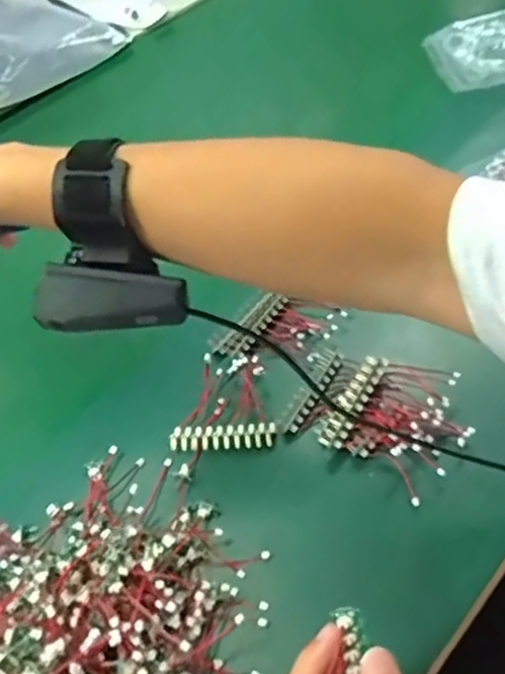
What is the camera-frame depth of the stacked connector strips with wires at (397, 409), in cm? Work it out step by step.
Edges: (327, 394), (443, 470)
Physical size across the view ≈ 9.7 cm
Size in the image = √((443 - 327)² + (470 - 394)²) = 139 px
Focal length ≈ 640 px
Distance from the camera = focal length × physical size / size in the image = 640 × 9.7 / 139 = 44.7 cm
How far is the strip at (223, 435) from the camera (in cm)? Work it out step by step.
Edges: (169, 439), (277, 434)
Physical size across the view ≈ 7.6 cm
Size in the image = √((277 - 169)² + (439 - 434)²) = 108 px
Distance from the camera = focal length × physical size / size in the image = 640 × 7.6 / 108 = 45.0 cm
